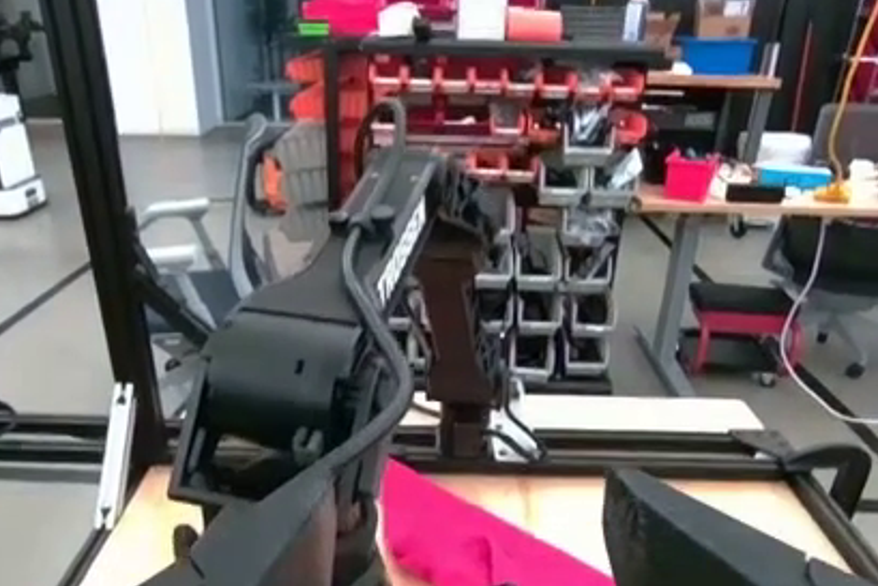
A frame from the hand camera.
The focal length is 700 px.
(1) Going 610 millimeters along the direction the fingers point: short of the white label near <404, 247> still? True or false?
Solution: False.
